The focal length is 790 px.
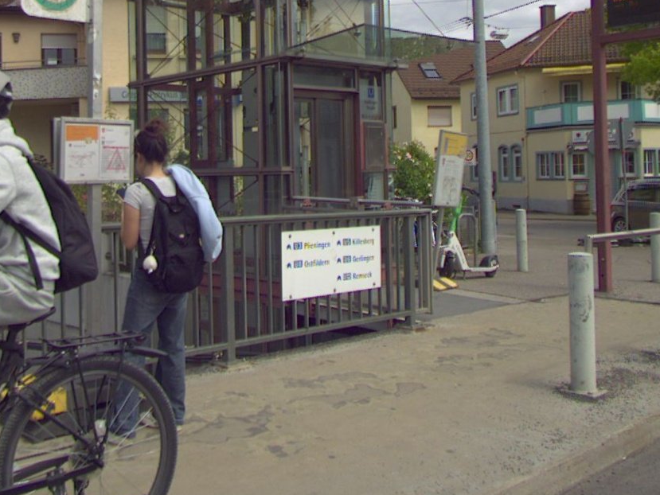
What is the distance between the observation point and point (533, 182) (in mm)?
41233

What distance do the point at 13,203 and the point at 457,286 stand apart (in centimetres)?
745

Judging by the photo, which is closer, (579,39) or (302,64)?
(302,64)

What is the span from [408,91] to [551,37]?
526 inches

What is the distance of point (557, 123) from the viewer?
38838 mm

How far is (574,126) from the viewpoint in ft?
125

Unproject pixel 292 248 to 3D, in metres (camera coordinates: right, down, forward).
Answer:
(-0.29, 0.00, 5.96)

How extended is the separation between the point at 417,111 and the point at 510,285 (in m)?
44.4

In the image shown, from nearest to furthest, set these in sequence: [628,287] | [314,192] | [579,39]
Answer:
1. [314,192]
2. [628,287]
3. [579,39]

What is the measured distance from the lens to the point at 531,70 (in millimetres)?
40640

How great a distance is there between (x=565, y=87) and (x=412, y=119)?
14244 millimetres

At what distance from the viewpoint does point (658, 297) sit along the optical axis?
927 cm

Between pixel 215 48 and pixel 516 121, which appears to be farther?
pixel 516 121

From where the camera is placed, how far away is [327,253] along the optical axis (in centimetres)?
622

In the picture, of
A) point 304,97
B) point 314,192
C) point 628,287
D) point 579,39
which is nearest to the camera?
point 314,192

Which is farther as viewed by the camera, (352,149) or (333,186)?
(333,186)

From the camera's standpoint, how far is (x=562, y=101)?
38493 millimetres

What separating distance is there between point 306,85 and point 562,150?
1285 inches

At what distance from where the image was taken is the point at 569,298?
8820 mm

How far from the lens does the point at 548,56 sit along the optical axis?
132 feet

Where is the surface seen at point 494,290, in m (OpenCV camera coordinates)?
(1.73, 0.42, 9.09)

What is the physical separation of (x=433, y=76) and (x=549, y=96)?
1474 centimetres

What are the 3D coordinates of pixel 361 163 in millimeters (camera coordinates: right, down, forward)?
(353, -944, 9350)
